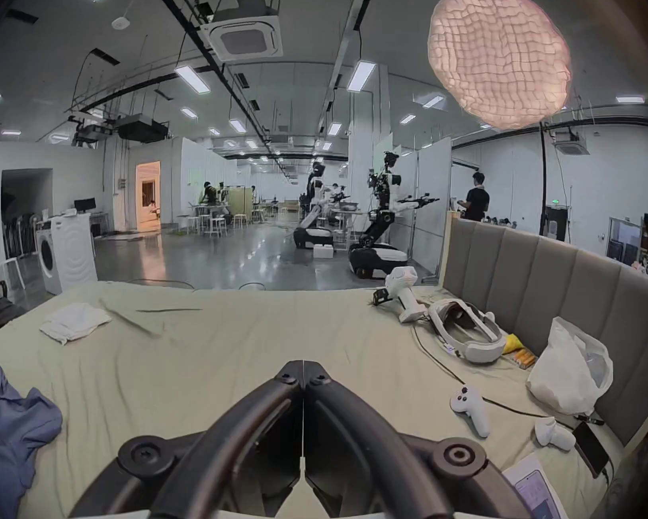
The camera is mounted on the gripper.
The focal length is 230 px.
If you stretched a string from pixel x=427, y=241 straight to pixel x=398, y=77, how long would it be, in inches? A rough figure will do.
Around 213 inches.
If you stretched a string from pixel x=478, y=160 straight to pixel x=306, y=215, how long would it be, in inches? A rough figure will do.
Around 256 inches.
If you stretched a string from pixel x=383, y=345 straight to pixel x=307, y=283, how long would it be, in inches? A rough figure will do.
Around 71 inches.
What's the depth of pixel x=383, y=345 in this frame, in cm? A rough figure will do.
That's 59 centimetres.
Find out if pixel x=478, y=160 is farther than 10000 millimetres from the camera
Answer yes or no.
No.
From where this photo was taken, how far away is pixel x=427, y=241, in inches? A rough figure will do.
113 inches or so.
